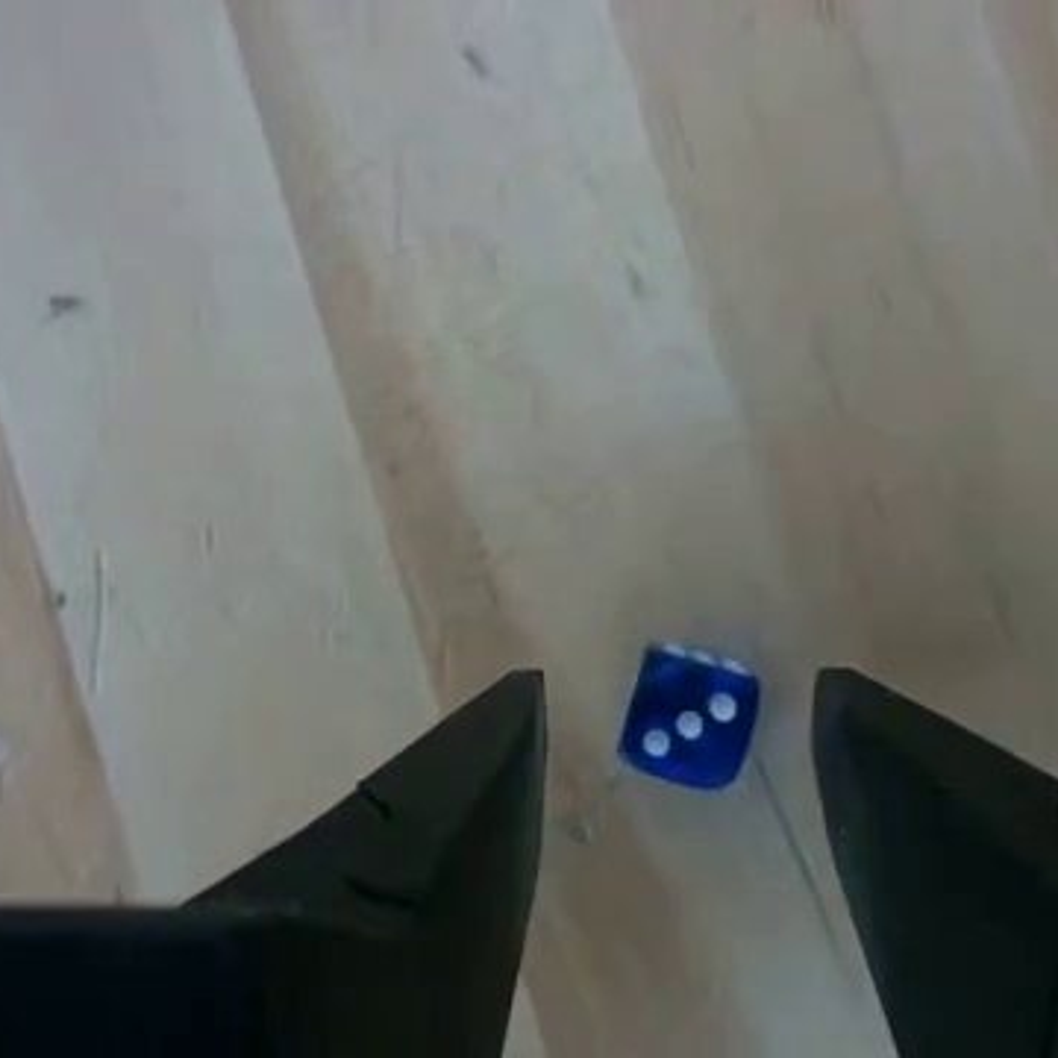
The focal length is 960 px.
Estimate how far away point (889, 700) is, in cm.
9.5
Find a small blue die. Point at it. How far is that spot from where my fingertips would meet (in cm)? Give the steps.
Where the fingertips would meet: at (687, 703), depth ~ 11.0 cm
Small blue die: at (686, 739), depth ~ 10.5 cm
Ahead = object depth - fingertip depth = 10.5 - 11.0 = -0.5 cm
Right of the fingertips ~ -0.1 cm
Down from the fingertips ~ 0.3 cm
Total distance = sqrt(ahead**2 + right**2 + down**2) = sqrt((-0.5)**2 + (-0.1)**2 + 0.3**2) = 0.6 cm
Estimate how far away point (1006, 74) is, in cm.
11.6
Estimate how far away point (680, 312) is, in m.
0.118
